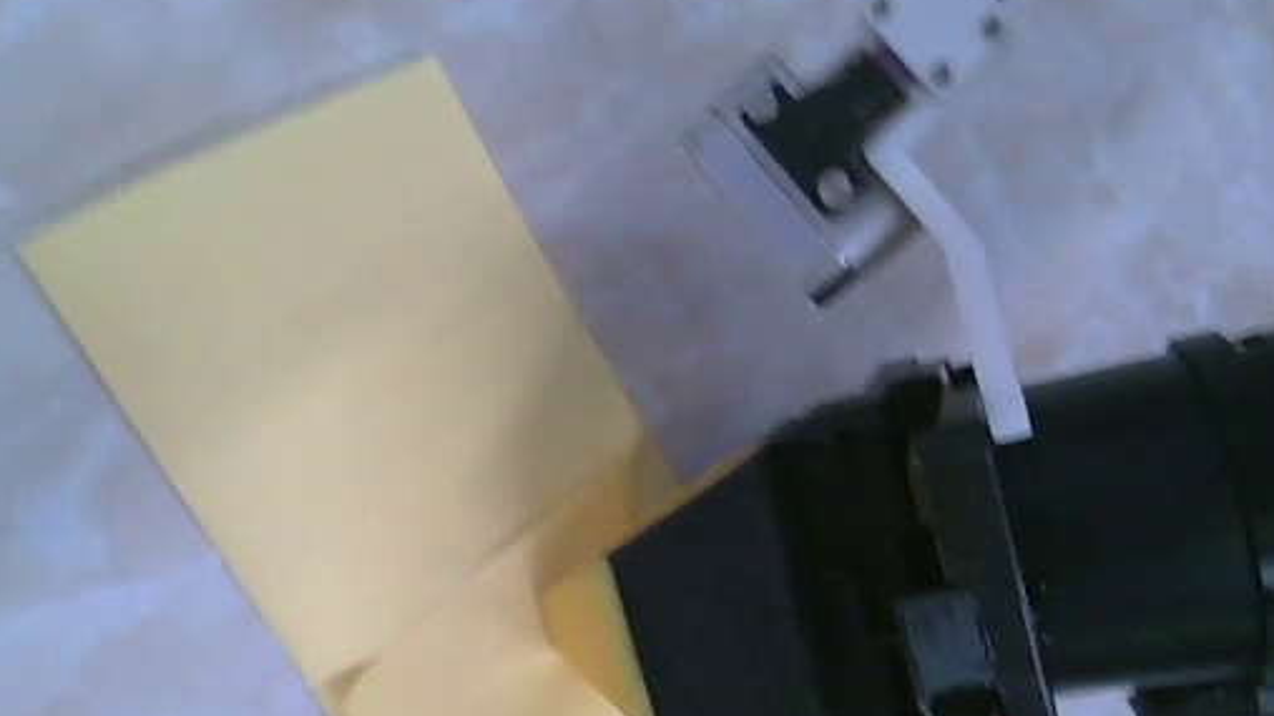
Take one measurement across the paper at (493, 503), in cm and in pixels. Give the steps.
True span ≈ 9.3 cm
Edges: (285, 642), (632, 411)
Span in pixels = sqrt((632 - 285)^2 + (642 - 411)^2) = 417 px
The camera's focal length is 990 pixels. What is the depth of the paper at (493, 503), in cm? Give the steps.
Distance = focal length * true span / span in pixels = 990 * 9.3 / 417 = 22.1 cm
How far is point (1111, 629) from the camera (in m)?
0.149
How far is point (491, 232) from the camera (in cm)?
22.3
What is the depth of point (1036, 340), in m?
0.297
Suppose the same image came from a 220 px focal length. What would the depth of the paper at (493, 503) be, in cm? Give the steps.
Distance = focal length * true span / span in pixels = 220 * 9.3 / 417 = 4.9 cm
